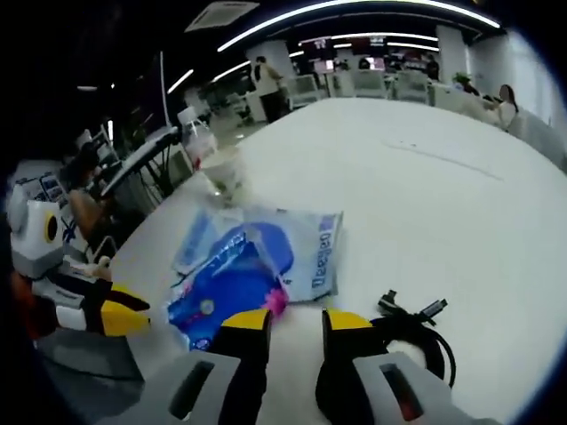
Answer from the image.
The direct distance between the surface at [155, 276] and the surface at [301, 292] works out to 235mm.
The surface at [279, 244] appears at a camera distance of 209mm.
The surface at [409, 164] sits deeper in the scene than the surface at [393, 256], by 108mm.
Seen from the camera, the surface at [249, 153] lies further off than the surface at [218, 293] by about 322mm.
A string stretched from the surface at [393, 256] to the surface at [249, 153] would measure 433mm.
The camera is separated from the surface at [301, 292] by 160mm.
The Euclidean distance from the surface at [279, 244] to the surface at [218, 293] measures 86mm.
